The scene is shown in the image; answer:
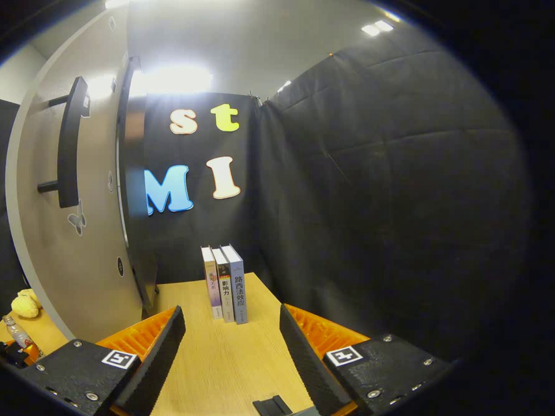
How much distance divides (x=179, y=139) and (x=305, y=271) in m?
1.052

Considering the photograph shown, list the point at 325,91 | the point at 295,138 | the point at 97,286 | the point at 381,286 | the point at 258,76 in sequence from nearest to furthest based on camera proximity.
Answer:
the point at 97,286, the point at 381,286, the point at 325,91, the point at 295,138, the point at 258,76

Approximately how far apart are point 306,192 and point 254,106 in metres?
0.922

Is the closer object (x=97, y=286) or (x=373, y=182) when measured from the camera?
(x=97, y=286)

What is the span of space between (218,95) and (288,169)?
2.837ft

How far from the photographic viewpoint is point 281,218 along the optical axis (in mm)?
1034

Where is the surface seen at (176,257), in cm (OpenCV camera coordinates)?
(-50.7, 28.7, 89.4)

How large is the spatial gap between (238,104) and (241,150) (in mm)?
464

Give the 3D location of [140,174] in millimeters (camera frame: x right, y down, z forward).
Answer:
(-412, -127, 503)

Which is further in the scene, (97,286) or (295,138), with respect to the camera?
(295,138)

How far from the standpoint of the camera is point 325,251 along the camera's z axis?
31.20 inches

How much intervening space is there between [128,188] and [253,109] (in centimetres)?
124.6

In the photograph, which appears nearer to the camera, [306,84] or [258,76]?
[306,84]

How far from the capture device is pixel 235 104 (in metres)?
1.252

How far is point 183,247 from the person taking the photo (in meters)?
0.916

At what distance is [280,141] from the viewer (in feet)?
3.575

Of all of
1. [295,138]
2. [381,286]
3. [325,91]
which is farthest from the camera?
[295,138]

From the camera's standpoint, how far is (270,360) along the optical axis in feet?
1.073

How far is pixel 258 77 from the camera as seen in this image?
2586 mm

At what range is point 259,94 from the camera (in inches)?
55.54

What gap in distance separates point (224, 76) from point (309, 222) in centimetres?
294.9

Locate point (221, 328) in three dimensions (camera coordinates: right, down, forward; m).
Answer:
(-0.134, 0.377, 0.446)

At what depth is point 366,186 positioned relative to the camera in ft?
2.167
